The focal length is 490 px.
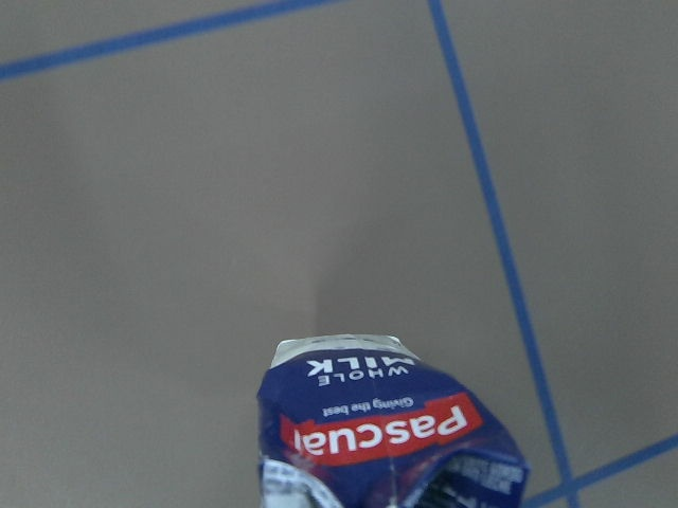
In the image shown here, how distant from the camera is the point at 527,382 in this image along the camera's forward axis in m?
0.384

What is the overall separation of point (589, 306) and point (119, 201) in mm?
363

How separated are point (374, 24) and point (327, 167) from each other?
4.50 inches

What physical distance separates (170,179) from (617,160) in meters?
0.349

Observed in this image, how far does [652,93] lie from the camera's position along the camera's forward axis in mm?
405

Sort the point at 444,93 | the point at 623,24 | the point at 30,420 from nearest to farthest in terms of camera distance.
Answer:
the point at 30,420 < the point at 444,93 < the point at 623,24

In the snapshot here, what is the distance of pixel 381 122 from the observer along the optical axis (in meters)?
0.369

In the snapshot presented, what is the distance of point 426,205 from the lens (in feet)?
1.226

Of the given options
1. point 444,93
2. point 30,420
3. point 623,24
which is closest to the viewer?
point 30,420

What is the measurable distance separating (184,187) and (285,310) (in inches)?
4.42

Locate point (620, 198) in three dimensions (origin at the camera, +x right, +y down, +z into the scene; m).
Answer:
(0.228, -0.047, 0.399)

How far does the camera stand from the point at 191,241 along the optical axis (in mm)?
347

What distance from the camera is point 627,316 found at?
397mm

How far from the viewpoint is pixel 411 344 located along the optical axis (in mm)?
371

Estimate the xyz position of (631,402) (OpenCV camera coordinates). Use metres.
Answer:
(0.236, 0.118, 0.397)

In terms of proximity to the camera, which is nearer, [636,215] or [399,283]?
[399,283]

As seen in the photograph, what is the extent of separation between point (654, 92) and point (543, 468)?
0.318 metres

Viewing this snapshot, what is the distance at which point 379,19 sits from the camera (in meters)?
0.370

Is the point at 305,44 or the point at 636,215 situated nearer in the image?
the point at 305,44

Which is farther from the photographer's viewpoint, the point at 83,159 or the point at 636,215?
the point at 636,215

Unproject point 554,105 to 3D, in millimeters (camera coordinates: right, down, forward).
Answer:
(171, -121, 391)

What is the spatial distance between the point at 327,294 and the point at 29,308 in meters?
0.202

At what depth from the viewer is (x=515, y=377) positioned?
0.382 meters
